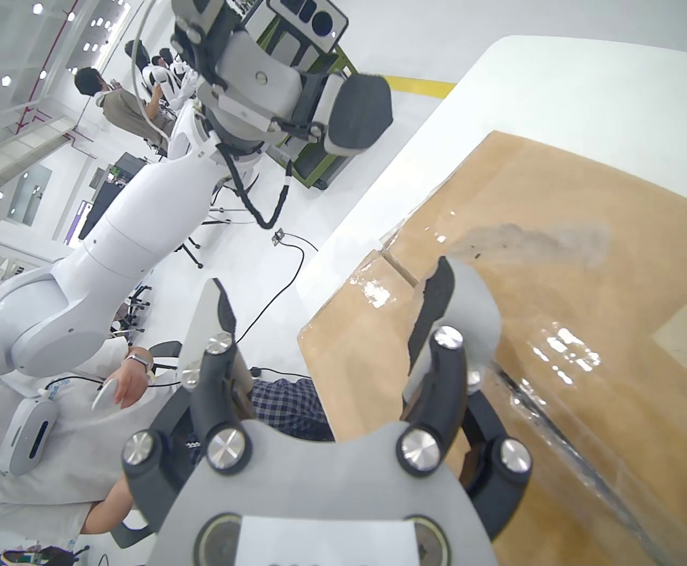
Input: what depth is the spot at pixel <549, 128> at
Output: 30.3 cm
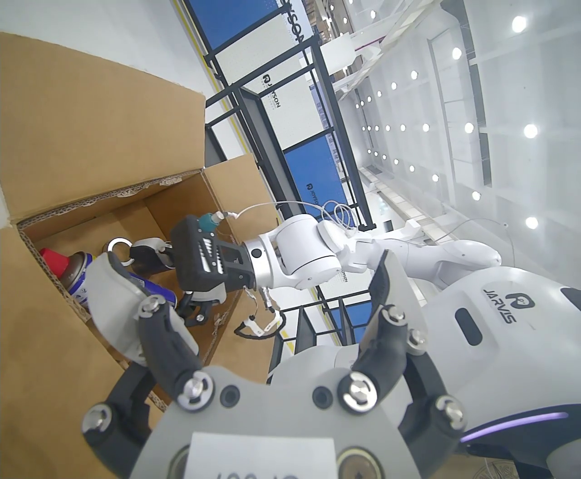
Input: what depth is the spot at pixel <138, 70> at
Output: 20.6 cm
